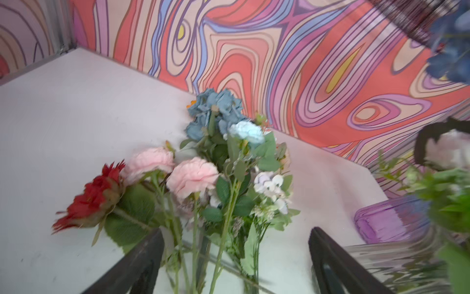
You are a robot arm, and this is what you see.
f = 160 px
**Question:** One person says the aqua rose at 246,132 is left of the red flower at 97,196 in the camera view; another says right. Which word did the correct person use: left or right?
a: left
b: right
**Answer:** b

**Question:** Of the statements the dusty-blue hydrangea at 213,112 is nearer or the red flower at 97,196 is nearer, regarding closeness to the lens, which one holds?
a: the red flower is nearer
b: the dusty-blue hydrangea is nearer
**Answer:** a

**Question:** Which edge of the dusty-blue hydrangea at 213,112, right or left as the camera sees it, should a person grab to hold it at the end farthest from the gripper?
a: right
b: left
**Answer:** b

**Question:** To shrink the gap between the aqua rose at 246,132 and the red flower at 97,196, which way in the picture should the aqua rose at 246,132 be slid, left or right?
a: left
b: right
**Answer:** a

